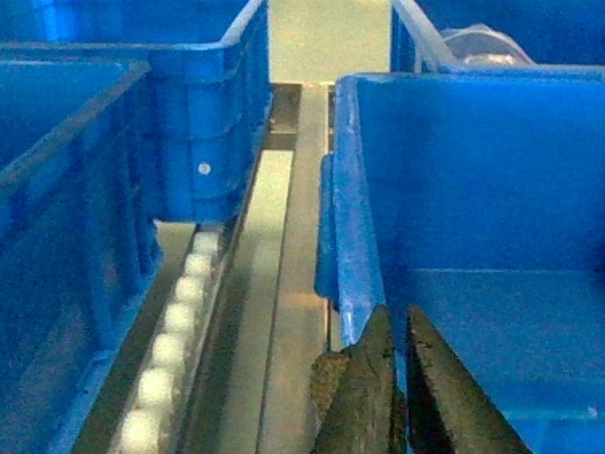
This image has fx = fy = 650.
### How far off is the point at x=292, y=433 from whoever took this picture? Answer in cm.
38 centimetres

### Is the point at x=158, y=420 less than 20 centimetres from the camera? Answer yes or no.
No

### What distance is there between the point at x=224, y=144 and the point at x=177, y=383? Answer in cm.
22 centimetres

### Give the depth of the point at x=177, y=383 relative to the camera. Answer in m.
0.44 metres

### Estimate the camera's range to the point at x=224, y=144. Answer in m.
0.57 metres

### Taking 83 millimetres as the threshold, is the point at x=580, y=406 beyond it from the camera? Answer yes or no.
Yes

